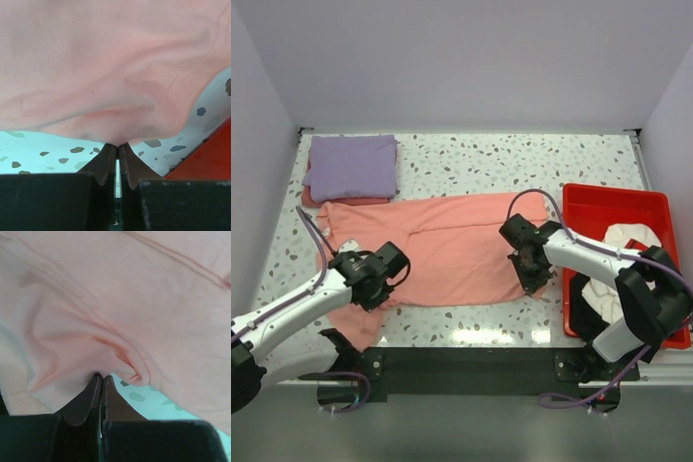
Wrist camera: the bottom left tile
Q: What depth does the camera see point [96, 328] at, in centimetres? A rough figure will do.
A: 17 centimetres
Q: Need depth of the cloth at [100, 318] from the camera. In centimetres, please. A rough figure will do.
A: 18 centimetres
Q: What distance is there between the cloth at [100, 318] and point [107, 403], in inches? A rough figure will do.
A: 4 inches
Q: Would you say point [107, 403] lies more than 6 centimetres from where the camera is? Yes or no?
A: yes
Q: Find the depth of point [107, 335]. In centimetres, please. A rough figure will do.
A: 18 centimetres
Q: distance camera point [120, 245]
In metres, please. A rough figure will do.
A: 0.16 metres
